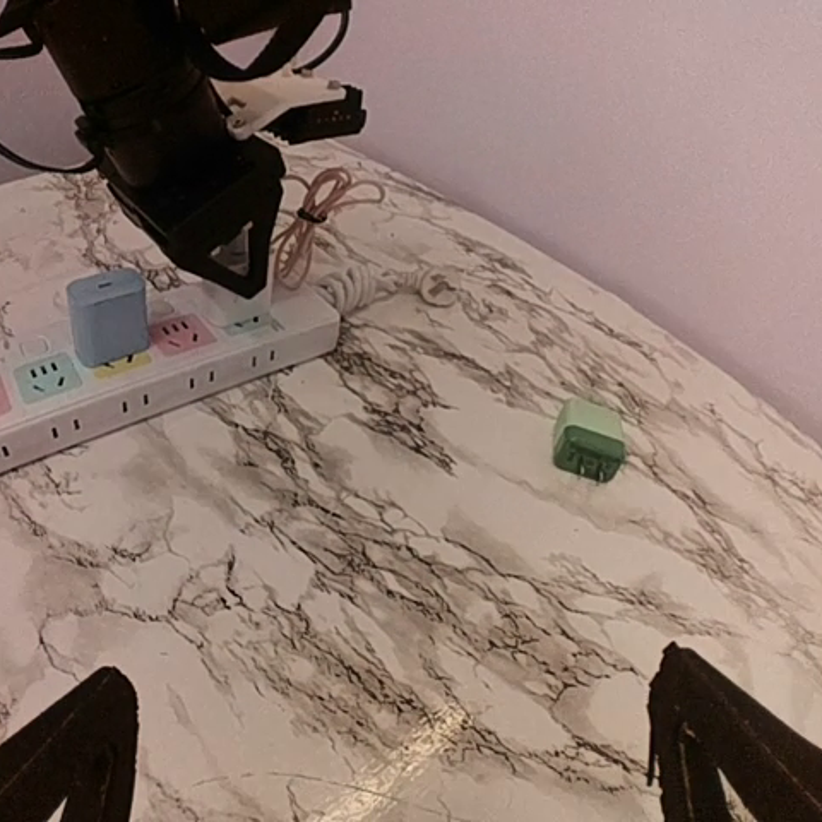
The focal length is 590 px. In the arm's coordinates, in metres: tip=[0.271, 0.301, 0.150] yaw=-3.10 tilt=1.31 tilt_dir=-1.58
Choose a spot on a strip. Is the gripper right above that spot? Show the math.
Strip: at (107, 393)
Where the gripper would land: below the picture
Offset right in the picture ≈ -0.128 m
Offset up in the picture ≈ 0.188 m
Picture right, in the arm's axes = (cos(yaw), sin(yaw)) = (cos(-3.10), sin(-3.10)) = (-0.999, -0.042)
Picture up, in the arm's axes = (-sin(yaw), cos(yaw)) = (0.042, -0.999)
Move = offset right × picture right + offset up × picture up = -0.128 × (-0.999, -0.042) + 0.188 × (0.042, -0.999) = (0.136, -0.182) m
Goal = tip + move = (0.271, 0.301) + (0.136, -0.182) = (0.407, 0.119) m
Distance to move = √(0.136² + (-0.182)²) = 0.227 m
Lined up (within 0.02 m)? 0.227 ≥ 0.02, so no
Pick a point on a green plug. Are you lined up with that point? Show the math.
Green plug: at (588, 437)
Where the gripper would land: below the picture
Offset right in the picture ≈ 0.148 m
Offset up in the picture ≈ 0.208 m
Picture right, in the arm's axes = (cos(yaw), sin(yaw)) = (cos(-3.10), sin(-3.10)) = (-0.999, -0.042)
Picture up, in the arm's axes = (-sin(yaw), cos(yaw)) = (0.042, -0.999)
Move = offset right × picture right + offset up × picture up = 0.148 × (-0.999, -0.042) + 0.208 × (0.042, -0.999) = (-0.139, -0.214) m
Goal = tip + move = (0.271, 0.301) + (-0.139, -0.214) = (0.132, 0.087) m
Distance to move = √((-0.139)² + (-0.214)²) = 0.255 m
Lined up (within 0.02 m)? 0.255 ≥ 0.02, so no
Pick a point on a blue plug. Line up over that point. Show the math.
Blue plug: at (108, 319)
Where the gripper would land: below the picture
Offset right in the picture ≈ -0.132 m
Offset up in the picture ≈ 0.213 m
Picture right, in the arm's axes = (cos(yaw), sin(yaw)) = (cos(-3.10), sin(-3.10)) = (-0.999, -0.042)
Picture up, in the arm's axes = (-sin(yaw), cos(yaw)) = (0.042, -0.999)
Move = offset right × picture right + offset up × picture up = -0.132 × (-0.999, -0.042) + 0.213 × (0.042, -0.999) = (0.141, -0.207) m
Goal = tip + move = (0.271, 0.301) + (0.141, -0.207) = (0.412, 0.094) m
Distance to move = √(0.141² + (-0.207)²) = 0.250 m
Lined up to begin with (within 0.02 m)? 0.250 ≥ 0.02, so no
